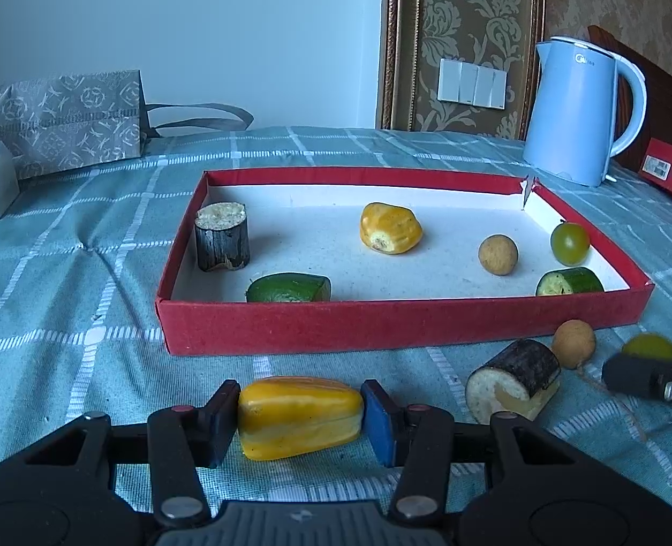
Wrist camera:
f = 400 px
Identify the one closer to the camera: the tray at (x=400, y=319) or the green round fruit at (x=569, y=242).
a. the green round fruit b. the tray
b
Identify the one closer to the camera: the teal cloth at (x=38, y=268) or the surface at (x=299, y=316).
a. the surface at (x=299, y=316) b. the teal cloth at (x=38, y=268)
a
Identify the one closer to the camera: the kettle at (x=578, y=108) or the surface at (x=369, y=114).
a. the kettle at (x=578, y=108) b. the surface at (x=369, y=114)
a
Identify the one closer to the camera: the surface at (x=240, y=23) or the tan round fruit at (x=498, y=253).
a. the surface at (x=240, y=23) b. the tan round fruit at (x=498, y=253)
b
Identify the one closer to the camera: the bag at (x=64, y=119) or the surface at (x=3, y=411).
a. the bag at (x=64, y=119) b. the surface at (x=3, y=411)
b
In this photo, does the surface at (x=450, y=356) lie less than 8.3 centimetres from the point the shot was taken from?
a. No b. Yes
a
